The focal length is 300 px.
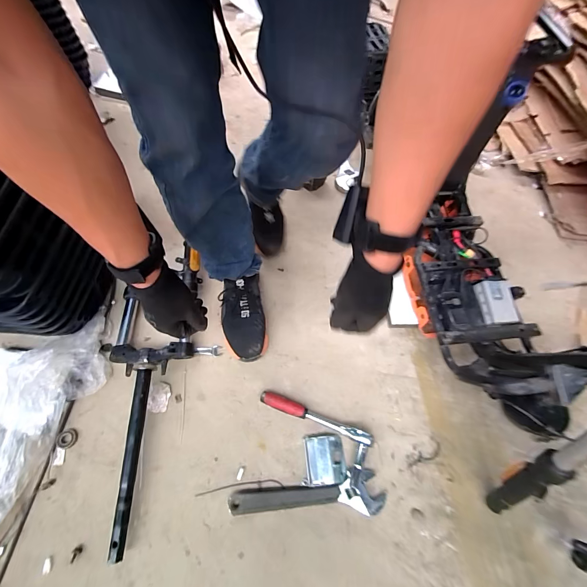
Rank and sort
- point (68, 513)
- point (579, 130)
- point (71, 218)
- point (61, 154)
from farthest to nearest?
point (579, 130) > point (68, 513) > point (71, 218) > point (61, 154)

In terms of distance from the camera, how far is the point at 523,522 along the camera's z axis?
1.872 feet

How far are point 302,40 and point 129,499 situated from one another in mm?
736

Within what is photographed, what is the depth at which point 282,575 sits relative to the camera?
1.732 feet

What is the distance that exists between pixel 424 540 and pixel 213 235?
0.676 m

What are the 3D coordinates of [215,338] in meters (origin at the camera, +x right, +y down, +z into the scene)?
(-0.190, 0.108, 0.723)

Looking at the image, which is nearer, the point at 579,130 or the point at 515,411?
the point at 515,411

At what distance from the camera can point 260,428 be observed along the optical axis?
24.67 inches

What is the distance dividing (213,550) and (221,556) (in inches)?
0.68

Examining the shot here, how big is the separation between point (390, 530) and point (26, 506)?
67.1 cm

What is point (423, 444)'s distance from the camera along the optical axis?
62.5cm

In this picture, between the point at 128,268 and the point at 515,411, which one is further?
the point at 515,411

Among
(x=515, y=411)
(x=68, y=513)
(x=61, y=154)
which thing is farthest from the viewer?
(x=515, y=411)

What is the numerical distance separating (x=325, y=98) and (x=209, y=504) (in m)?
0.687

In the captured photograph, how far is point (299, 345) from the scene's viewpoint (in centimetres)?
72.0

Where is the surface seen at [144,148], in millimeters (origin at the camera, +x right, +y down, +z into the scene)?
(-188, -183, 378)

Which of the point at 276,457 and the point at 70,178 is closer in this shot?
the point at 70,178

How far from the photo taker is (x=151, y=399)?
0.632 m

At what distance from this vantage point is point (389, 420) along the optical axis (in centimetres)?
64.5

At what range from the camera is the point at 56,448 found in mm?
585

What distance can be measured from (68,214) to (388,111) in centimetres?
29.5

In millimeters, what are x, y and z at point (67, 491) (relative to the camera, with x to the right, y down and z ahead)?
(-422, 370, 558)

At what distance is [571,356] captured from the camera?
52.4 cm
